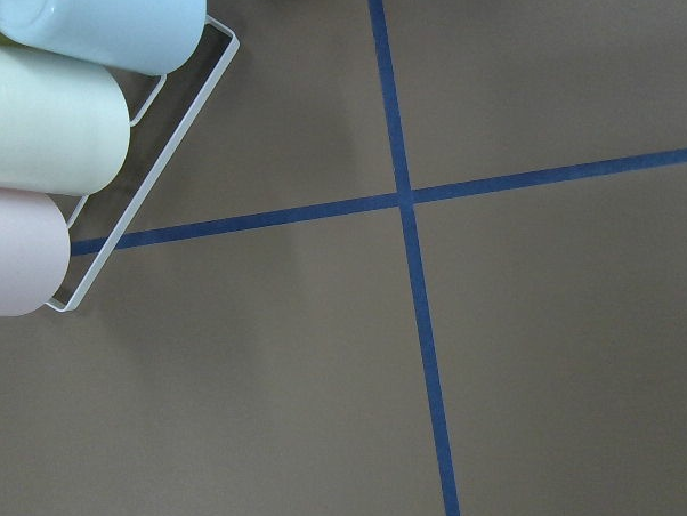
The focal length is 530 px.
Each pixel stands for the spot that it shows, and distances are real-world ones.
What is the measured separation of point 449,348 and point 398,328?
0.039 m

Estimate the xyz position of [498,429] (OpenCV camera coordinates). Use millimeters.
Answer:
(111, 123, 377)

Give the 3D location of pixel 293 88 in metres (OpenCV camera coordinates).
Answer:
(-0.035, -0.121, 0.382)

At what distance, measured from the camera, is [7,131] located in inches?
9.44

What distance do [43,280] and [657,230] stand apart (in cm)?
39.4

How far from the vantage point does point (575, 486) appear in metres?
0.376

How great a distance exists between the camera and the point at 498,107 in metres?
0.377

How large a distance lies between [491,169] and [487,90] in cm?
5.6

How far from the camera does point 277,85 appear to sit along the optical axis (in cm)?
38.2

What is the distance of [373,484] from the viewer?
38.0 cm

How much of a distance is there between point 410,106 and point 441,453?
0.249 metres

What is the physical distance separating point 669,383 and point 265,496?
30.0 cm

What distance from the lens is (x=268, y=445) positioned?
0.382 metres

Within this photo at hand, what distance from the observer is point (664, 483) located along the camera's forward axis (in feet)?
1.227

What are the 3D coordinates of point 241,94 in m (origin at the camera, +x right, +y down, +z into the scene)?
(-0.073, -0.117, 0.383)

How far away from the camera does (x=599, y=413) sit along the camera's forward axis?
375mm

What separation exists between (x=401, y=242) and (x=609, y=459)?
215mm

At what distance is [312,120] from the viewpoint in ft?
1.252
